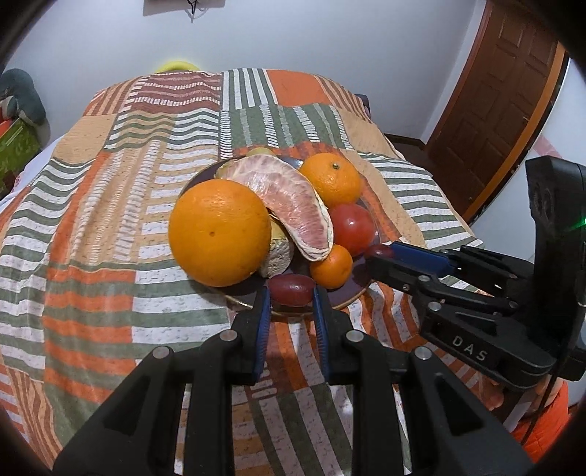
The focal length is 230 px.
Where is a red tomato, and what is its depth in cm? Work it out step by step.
Position in the image: (355, 230)
Opposite edges: (349, 203), (358, 254)
Size in pixels = √((358 - 349)² + (254 - 203)²) = 52 px
Physical size ≈ 4.2 cm
Depth = focal length × physical size / size in pixels = 230 × 4.2 / 52 = 18.6 cm
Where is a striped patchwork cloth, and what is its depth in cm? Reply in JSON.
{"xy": [110, 192], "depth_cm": 18.4}
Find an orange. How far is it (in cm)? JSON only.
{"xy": [218, 222], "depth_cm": 10.9}
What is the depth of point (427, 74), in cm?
119.7
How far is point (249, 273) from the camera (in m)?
0.127
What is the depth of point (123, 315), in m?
0.123
